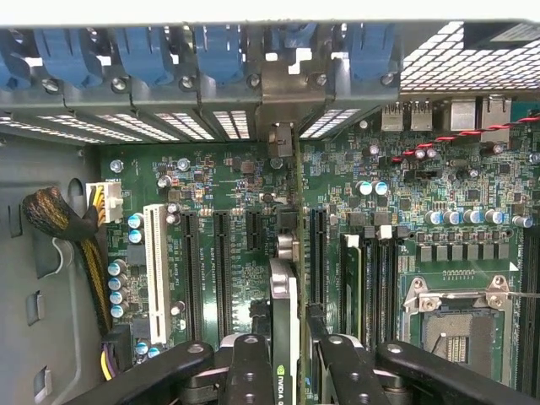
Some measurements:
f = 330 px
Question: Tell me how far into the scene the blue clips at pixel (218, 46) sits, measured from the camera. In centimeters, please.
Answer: I'd estimate 8.6 cm.

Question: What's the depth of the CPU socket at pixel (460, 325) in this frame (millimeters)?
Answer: Roughly 222 mm from the viewpoint.

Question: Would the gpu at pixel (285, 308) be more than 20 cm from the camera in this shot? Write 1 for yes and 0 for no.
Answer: 0

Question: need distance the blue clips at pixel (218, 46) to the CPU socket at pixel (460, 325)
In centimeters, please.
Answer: About 23.2 cm.

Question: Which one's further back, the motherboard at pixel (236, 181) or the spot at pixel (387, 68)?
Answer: Looks like the motherboard at pixel (236, 181).

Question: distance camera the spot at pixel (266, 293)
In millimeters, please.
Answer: Roughly 217 mm.

